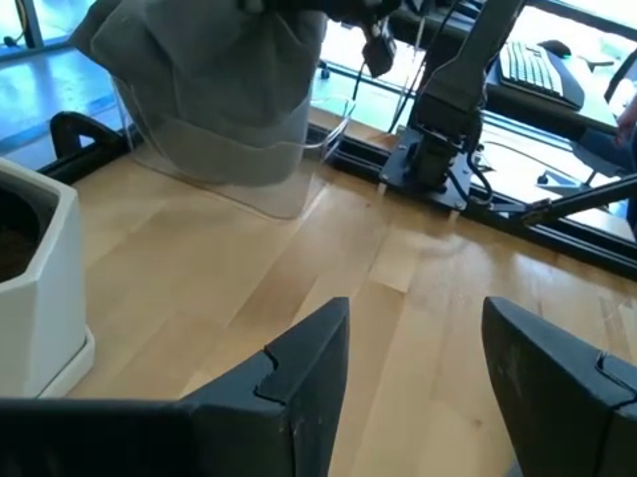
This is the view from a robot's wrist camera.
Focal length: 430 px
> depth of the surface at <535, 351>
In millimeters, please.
Roughly 72mm.
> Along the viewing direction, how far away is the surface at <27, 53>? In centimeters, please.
Roughly 257.9cm.
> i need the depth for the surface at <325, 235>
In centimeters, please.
Roughly 50.4cm.
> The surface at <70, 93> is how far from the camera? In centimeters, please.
Roughly 238.5cm.
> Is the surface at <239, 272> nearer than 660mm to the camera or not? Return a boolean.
True
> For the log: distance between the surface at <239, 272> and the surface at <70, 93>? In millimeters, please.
Roughly 2426mm.
